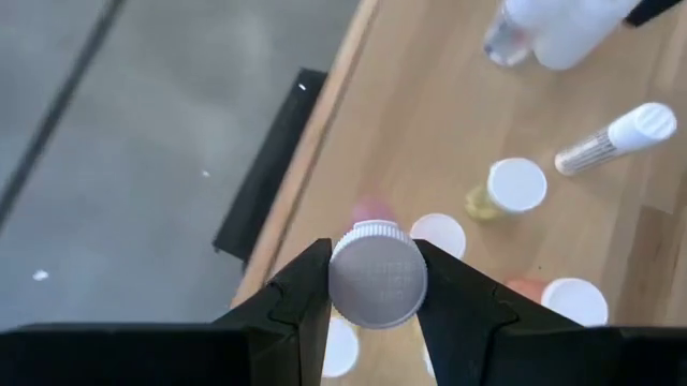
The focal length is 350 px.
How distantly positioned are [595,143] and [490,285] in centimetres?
15.8

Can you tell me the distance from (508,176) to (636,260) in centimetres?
11.7

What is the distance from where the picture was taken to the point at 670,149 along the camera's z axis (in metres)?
0.22

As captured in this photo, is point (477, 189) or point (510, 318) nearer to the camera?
point (510, 318)

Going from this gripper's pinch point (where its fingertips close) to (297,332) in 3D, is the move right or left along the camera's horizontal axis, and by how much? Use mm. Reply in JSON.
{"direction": "left", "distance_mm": 18}

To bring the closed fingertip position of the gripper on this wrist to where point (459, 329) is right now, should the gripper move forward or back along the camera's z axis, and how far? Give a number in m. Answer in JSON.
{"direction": "back", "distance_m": 0.037}

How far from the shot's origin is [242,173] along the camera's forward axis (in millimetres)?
787

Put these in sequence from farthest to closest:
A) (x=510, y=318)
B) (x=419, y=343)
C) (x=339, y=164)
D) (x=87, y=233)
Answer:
(x=87, y=233)
(x=339, y=164)
(x=419, y=343)
(x=510, y=318)

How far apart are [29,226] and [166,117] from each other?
40.6cm

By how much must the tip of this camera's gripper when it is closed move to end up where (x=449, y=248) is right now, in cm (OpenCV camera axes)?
(3.9, 0.6, 5.5)

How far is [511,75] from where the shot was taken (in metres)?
0.24

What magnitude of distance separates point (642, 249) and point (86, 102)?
108.2cm

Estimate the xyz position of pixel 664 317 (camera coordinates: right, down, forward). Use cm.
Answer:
(18.6, 7.1, 20.1)

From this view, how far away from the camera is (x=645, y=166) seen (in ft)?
0.72

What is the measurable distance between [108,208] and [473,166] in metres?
0.85

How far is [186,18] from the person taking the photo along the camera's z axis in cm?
88.2

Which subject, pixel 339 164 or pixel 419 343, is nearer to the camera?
pixel 419 343

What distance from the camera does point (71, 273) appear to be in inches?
30.39

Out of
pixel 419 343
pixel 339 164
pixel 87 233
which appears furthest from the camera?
pixel 87 233

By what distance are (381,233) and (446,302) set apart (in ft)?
0.07

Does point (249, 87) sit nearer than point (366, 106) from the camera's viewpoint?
No

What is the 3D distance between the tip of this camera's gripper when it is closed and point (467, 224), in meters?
0.13

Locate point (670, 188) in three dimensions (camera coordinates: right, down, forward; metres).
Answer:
(0.203, -0.005, 0.215)

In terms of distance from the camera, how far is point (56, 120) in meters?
0.85

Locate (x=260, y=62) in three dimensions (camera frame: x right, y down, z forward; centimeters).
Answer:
(-20.8, -32.4, 84.2)

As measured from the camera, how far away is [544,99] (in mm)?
235

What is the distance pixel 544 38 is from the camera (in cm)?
22.6
